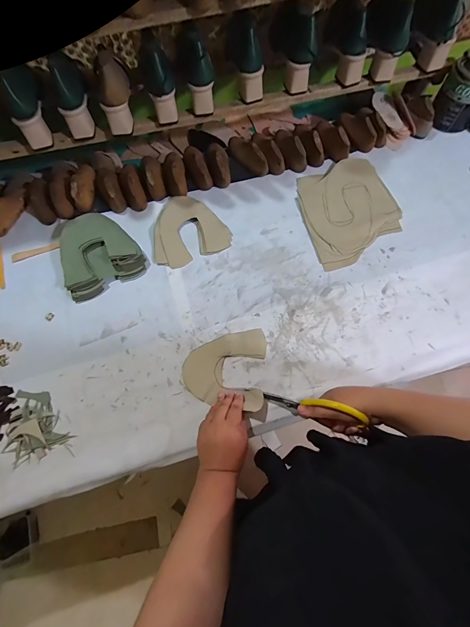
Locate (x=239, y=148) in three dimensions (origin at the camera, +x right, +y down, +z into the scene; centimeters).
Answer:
(1.1, -40.7, 75.0)

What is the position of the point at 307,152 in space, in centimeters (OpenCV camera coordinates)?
(17.6, -39.0, 74.0)

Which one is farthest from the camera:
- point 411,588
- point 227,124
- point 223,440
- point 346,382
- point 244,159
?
point 227,124

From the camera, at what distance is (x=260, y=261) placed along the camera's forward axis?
682 millimetres

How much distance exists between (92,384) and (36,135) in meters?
0.535

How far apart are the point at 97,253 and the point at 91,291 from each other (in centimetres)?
9.1

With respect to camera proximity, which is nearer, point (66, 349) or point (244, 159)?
point (66, 349)

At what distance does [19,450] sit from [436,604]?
2.078ft

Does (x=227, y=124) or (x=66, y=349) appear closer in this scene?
(x=66, y=349)

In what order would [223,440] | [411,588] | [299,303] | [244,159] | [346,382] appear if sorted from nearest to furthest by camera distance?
1. [411,588]
2. [223,440]
3. [346,382]
4. [299,303]
5. [244,159]

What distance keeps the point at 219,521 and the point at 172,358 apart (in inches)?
11.56

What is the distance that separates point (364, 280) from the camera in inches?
25.89

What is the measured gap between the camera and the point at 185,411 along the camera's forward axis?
1.875ft

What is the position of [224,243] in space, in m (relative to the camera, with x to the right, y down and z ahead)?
(-0.025, -0.162, 0.702)

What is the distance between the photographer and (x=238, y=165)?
0.764m

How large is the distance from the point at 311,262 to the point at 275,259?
80 mm

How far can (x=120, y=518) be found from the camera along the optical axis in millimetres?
1194

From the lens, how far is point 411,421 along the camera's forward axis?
42.1 cm

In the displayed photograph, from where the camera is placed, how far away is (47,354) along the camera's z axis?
62.1cm

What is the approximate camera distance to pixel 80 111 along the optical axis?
63.9 centimetres

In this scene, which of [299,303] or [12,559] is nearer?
[299,303]

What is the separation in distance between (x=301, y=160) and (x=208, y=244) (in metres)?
0.311

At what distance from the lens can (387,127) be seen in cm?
77.6
